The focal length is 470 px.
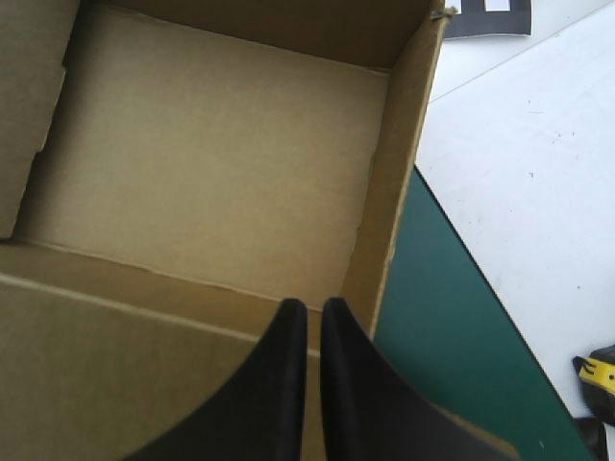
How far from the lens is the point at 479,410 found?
0.988 feet

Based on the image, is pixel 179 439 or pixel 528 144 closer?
pixel 179 439

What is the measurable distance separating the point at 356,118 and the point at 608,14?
0.249 m

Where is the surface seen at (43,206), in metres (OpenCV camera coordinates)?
(-0.167, -0.001, 0.305)

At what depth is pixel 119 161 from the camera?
30.7 centimetres

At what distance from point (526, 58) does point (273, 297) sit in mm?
281

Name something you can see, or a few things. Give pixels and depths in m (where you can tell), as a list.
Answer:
- tray floor (211, 163): 0.308 m
- side wall (394, 183)

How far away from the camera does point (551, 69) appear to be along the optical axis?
38.7cm

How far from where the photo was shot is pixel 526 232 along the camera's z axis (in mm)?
375

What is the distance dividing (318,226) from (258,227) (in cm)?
3.8

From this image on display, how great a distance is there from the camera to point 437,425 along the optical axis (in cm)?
6.8

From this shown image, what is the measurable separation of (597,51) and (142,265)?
0.387 m

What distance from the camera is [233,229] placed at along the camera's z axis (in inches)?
11.99

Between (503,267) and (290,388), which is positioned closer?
(290,388)

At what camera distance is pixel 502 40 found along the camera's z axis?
1.299 feet

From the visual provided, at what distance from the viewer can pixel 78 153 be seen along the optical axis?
308 mm

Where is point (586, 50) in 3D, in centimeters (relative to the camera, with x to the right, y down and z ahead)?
(22.7, -12.8, 38.9)
